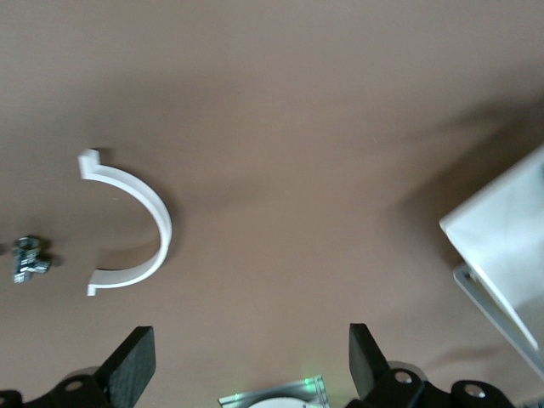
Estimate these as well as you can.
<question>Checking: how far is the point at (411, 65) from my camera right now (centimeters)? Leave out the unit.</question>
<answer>34.6</answer>
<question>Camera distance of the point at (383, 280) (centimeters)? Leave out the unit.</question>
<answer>49.8</answer>
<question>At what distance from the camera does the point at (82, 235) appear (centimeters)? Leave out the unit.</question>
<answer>40.2</answer>
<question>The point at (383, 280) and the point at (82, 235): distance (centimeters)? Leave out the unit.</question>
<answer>42.0</answer>
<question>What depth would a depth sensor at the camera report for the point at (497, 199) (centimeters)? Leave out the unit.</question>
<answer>38.6</answer>
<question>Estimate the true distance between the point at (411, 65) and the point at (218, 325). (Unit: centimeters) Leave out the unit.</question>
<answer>43.7</answer>
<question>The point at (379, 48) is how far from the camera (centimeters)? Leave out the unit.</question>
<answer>33.4</answer>
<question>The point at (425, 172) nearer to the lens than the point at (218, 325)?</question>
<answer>yep</answer>
